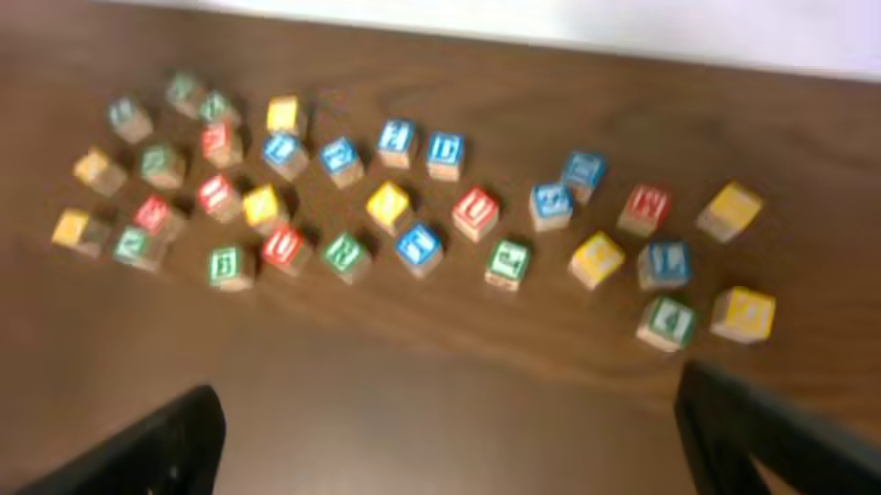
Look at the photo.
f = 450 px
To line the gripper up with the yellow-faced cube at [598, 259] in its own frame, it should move 13.3 cm right and 9.3 cm down.
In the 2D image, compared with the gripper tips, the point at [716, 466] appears lower.
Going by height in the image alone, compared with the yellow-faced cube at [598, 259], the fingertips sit lower.
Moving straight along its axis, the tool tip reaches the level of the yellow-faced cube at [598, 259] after 26.1 cm.
